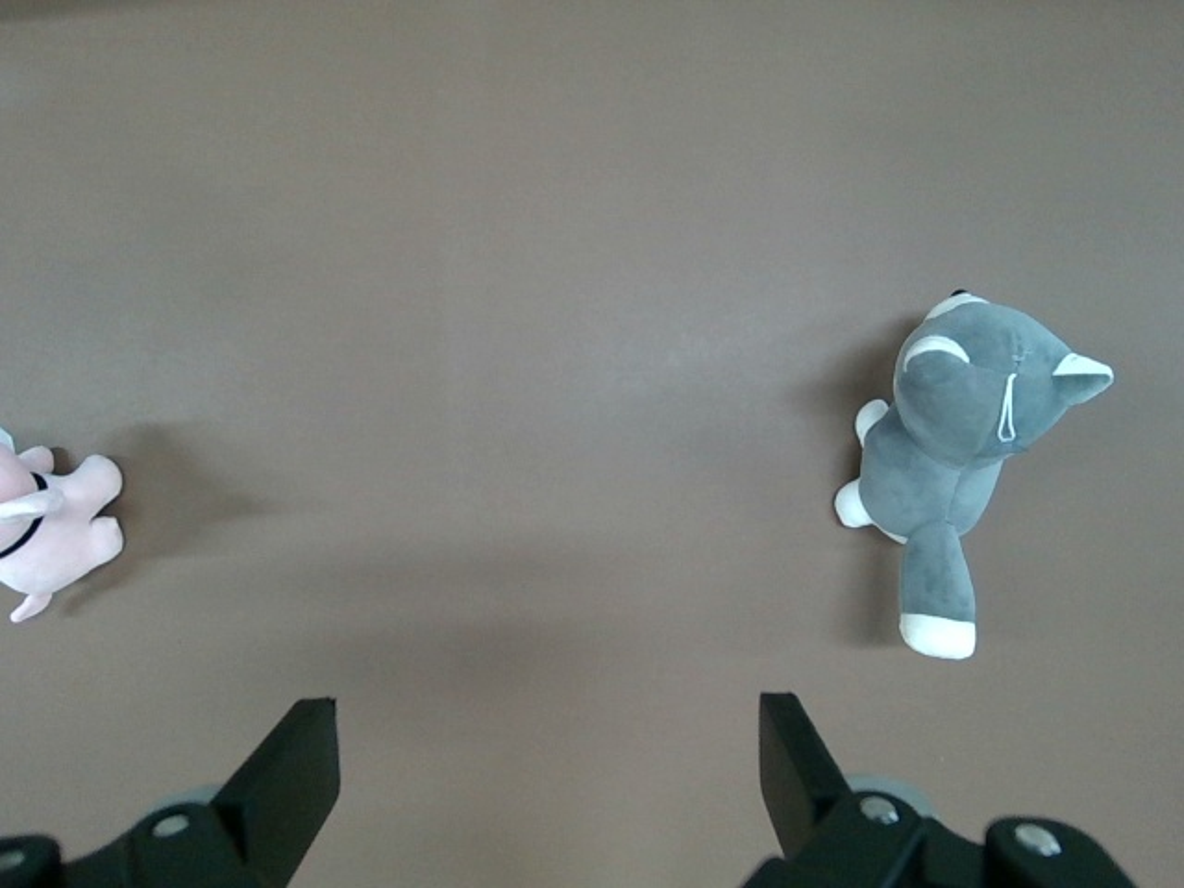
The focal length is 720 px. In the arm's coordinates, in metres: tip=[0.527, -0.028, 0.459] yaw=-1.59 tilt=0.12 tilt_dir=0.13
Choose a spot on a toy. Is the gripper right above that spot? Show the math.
Toy: pixel (985, 380)
Going straight down, the gripper lands at: (589, 515)
Offset right in the picture ≈ 0.269 m
Offset up in the picture ≈ 0.101 m
Picture right, in the arm's axes = (cos(yaw), sin(yaw)) = (cos(-1.59), sin(-1.59)) = (-0.019, -1.000)
Picture up, in the arm's axes = (-sin(yaw), cos(yaw)) = (1.000, -0.019)
Move = offset right * picture right + offset up * picture up = 0.269 * (-0.019, -1.000) + 0.101 * (1.000, -0.019) = (0.096, -0.271) m
Target = tip + move = (0.527, -0.028) + (0.096, -0.271) = (0.623, -0.299) m
Distance to move = sqrt(0.096^2 + (-0.271)^2) = 0.288 m
Lined up (within 0.02 m)? 0.288 >= 0.02, so no
